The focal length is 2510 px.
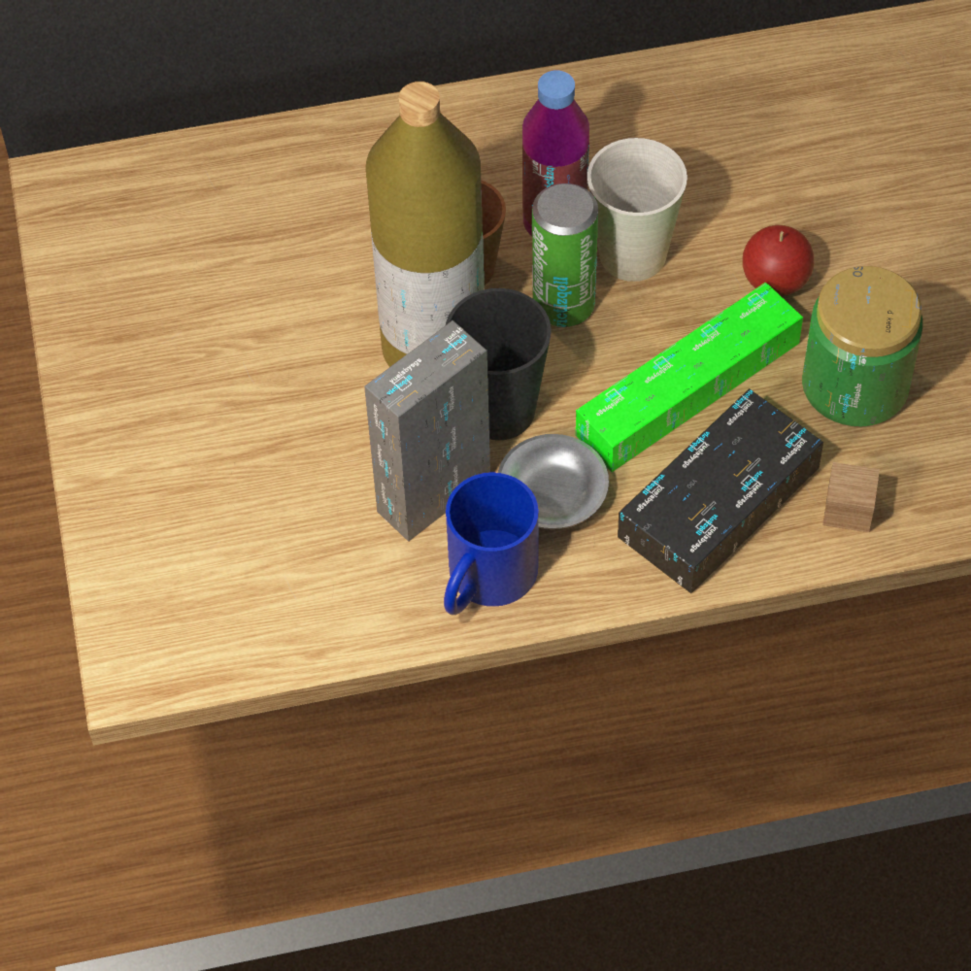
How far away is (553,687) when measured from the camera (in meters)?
2.93

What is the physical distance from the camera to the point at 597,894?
1.50 metres

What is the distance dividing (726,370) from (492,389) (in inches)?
8.00

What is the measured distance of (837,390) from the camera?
201.7 cm

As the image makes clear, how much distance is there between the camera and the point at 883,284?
199.5 cm

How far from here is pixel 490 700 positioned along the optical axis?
2.92 m

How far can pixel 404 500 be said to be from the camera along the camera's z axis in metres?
1.95

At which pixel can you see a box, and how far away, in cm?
[688,376], 203.9 cm

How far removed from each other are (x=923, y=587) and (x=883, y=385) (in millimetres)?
1030

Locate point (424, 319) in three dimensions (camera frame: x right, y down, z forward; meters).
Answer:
(-0.049, -0.133, 2.007)

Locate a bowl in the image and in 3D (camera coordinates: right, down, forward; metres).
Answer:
(559, 478), at (0.060, -0.006, 2.031)

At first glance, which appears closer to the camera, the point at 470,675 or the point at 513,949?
the point at 513,949

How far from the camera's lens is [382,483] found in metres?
1.97

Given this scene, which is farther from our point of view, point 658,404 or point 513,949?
point 658,404

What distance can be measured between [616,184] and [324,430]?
0.33 meters

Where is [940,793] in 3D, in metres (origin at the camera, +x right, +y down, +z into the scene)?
(0.276, 0.187, 1.521)

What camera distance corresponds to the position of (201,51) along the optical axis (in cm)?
233.0

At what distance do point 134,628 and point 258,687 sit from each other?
0.373 ft

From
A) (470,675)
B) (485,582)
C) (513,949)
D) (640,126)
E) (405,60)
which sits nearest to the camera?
(513,949)
